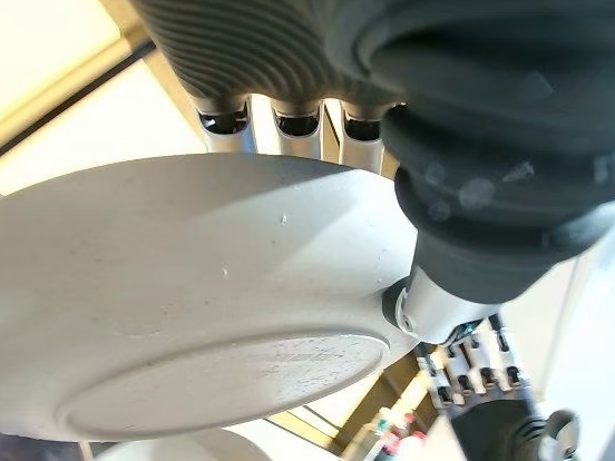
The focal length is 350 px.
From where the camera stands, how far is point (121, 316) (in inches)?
3.65

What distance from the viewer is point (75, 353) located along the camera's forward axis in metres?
0.096

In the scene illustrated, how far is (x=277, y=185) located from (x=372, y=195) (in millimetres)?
28

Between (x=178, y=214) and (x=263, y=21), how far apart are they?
0.044m

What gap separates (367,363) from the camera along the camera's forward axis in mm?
158

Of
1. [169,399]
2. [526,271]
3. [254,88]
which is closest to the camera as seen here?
[526,271]

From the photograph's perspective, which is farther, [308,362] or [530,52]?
[308,362]

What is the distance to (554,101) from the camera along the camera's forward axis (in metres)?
0.046

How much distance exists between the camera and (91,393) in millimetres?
109

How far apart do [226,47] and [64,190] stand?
0.152 feet

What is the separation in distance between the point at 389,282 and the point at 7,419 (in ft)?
0.434

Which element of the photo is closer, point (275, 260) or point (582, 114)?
point (582, 114)

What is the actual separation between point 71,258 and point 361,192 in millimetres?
73

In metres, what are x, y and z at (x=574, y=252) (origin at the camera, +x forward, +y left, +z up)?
(0.061, -0.048, -0.004)

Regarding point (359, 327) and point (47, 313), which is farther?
point (359, 327)

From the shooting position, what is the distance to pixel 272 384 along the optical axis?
0.492 ft

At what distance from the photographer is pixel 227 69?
0.086 m

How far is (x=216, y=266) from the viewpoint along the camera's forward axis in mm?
92

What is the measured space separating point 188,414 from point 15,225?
116mm

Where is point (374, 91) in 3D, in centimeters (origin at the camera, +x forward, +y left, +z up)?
(9.6, -1.8, 3.6)

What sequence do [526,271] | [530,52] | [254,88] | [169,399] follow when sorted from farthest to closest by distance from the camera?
[169,399] → [254,88] → [526,271] → [530,52]

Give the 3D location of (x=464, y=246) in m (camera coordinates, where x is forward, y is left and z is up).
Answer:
(0.063, -0.029, -0.003)

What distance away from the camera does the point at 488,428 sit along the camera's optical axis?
0.260m
